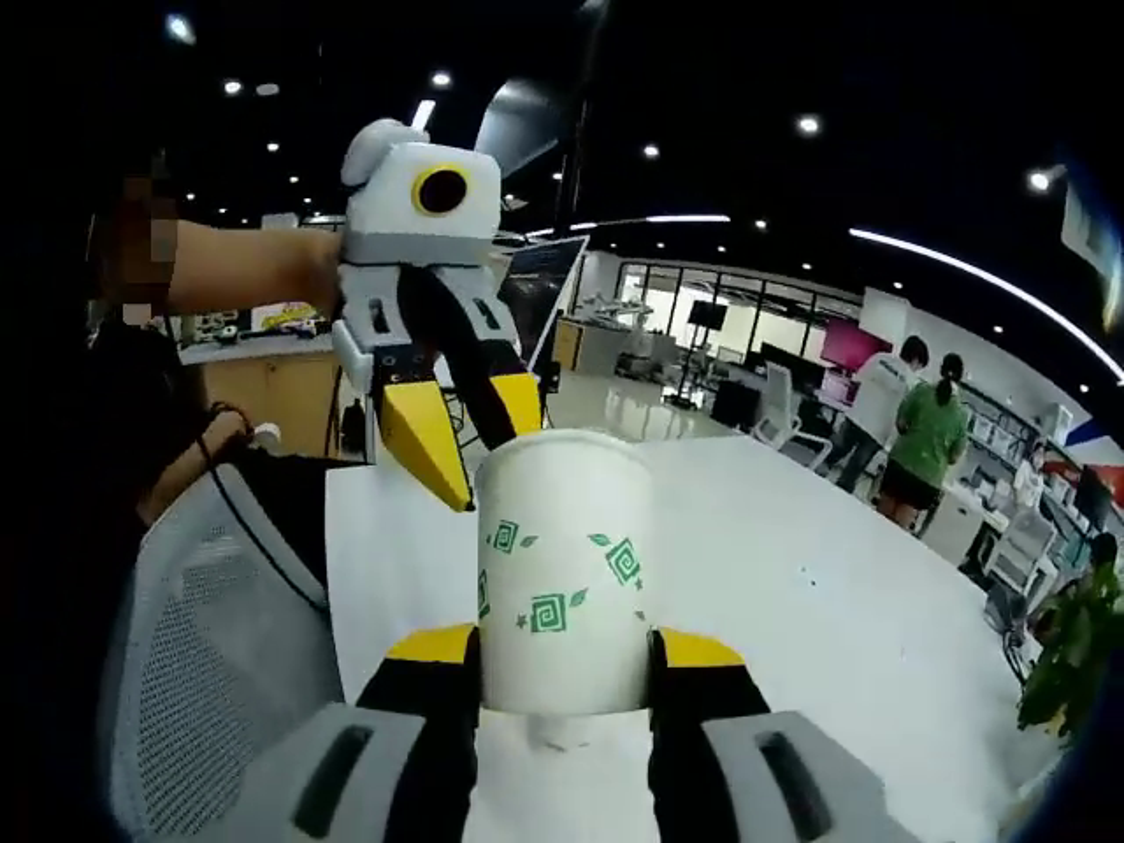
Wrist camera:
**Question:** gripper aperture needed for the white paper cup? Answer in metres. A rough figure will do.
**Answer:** 0.05 meters

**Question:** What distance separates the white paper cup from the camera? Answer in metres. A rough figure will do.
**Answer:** 0.09 meters

